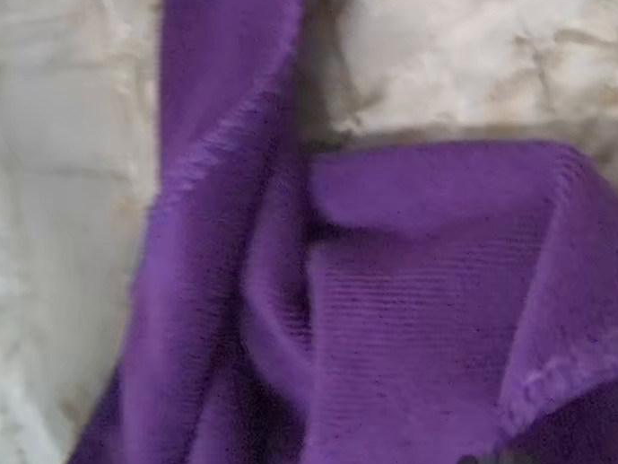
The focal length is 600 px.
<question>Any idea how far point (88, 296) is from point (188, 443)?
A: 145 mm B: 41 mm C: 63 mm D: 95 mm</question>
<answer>D</answer>
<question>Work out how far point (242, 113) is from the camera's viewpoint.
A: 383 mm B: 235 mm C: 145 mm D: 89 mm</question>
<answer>C</answer>
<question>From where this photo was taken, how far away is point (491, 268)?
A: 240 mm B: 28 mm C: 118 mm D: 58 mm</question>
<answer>C</answer>
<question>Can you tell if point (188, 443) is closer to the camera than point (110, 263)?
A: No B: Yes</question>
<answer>B</answer>
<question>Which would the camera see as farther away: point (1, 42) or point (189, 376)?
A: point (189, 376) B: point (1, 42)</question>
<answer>B</answer>
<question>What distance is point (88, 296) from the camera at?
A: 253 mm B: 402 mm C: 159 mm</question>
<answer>A</answer>
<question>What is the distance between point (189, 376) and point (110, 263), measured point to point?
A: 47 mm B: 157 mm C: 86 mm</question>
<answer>C</answer>
